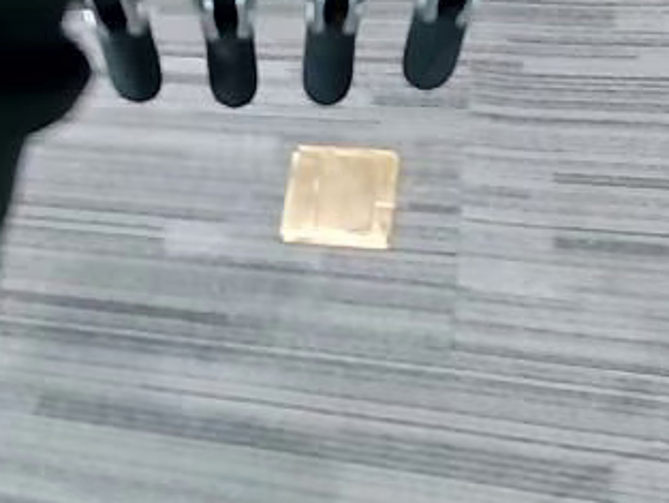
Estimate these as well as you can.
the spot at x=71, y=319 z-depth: 68 cm
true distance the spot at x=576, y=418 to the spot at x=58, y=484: 47 cm
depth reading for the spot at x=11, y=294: 70 cm
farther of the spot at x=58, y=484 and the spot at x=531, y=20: the spot at x=531, y=20
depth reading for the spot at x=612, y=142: 69 cm
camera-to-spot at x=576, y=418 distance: 61 cm
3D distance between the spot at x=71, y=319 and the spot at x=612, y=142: 58 cm
